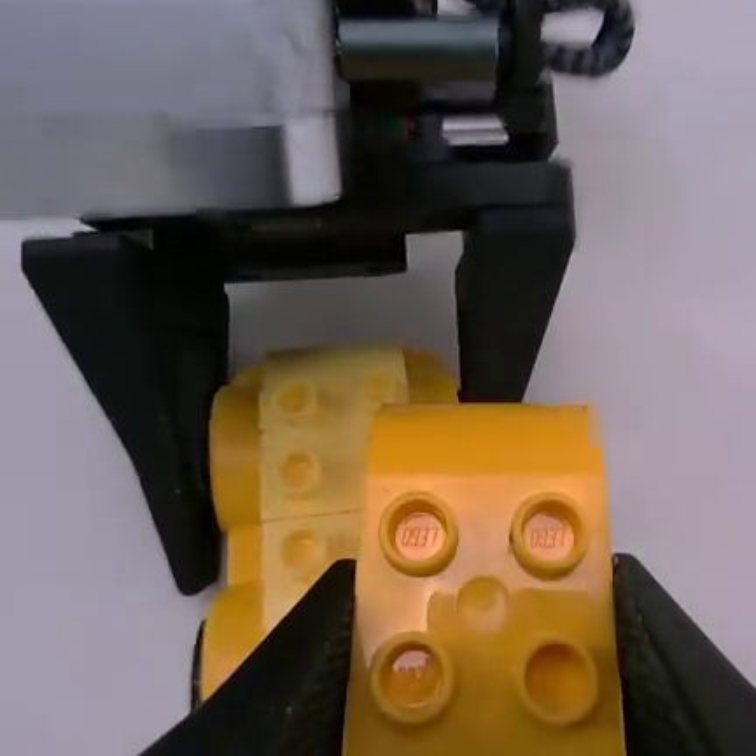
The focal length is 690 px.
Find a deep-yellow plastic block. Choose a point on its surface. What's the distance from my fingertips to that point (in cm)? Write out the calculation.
Where the fingertips would meet: pixel (483, 595), depth ≈ 9.5 cm
Deep-yellow plastic block: pixel (485, 641), depth ≈ 8.2 cm
Forward = object depth - fingertip depth = 8.2 - 9.5 = -1.3 cm
Right of the fingertips ≈ 0.0 cm
Down from the fingertips ≈ 0.1 cm
Distance = √(forward² + right² + down²) = √((-1.3)² + 0.0² + 0.1²) = 1.3 cm
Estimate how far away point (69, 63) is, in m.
0.07
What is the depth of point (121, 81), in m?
0.07
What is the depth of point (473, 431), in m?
0.10
